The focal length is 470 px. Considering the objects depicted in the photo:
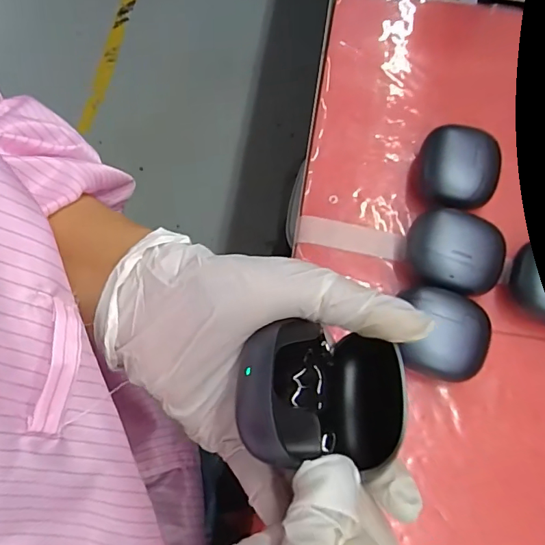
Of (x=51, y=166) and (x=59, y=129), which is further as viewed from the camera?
(x=59, y=129)

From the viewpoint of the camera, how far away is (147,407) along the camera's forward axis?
0.966 ft

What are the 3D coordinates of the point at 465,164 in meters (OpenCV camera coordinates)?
(0.122, -0.068, 0.294)

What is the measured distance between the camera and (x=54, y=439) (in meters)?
0.157

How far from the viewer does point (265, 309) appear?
18.1cm

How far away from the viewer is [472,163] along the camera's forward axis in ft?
0.966

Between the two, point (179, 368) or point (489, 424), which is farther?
point (489, 424)

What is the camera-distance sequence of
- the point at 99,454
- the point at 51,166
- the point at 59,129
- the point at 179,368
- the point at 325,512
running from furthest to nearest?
the point at 59,129, the point at 51,166, the point at 179,368, the point at 99,454, the point at 325,512

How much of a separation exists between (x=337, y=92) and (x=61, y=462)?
0.304 metres

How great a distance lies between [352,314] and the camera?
0.184 meters

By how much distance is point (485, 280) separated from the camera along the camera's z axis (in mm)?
273

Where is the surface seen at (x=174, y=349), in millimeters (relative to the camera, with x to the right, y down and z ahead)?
(-39, 31, 185)

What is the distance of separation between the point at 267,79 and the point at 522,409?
1.618 meters

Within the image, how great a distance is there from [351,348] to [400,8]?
0.296 m

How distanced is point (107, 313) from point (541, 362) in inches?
9.78

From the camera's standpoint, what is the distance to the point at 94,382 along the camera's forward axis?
0.555ft

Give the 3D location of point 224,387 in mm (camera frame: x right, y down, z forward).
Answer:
(-20, 48, 194)

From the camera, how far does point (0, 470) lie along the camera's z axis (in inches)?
5.75

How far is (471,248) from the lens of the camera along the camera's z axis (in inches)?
10.63

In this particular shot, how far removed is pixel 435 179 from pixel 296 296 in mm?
163

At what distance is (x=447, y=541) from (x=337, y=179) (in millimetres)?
226

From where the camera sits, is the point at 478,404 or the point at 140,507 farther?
the point at 478,404

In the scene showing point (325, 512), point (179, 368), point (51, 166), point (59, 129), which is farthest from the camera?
point (59, 129)
